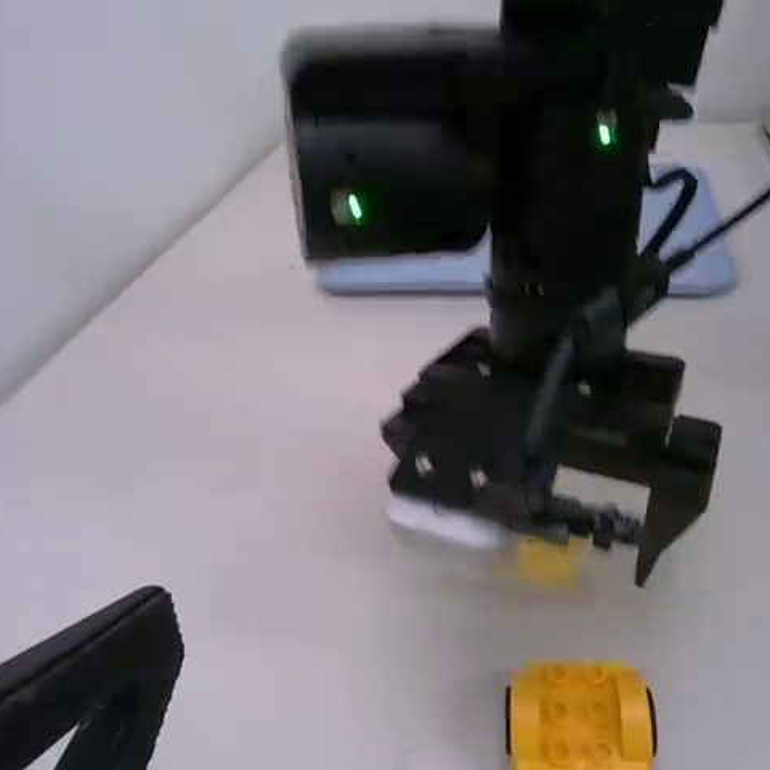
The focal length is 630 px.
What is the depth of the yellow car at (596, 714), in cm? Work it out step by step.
Actual size ≈ 5.7 cm
Edge pixels: (507, 714), (653, 714)
Apparent size = 653 - 507 = 146 px
Depth = focal length * actual size / apparent size = 630 * 5.7 / 146 = 24.6 cm
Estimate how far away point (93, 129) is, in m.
0.591
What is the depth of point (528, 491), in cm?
19.9
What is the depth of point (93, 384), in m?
0.496
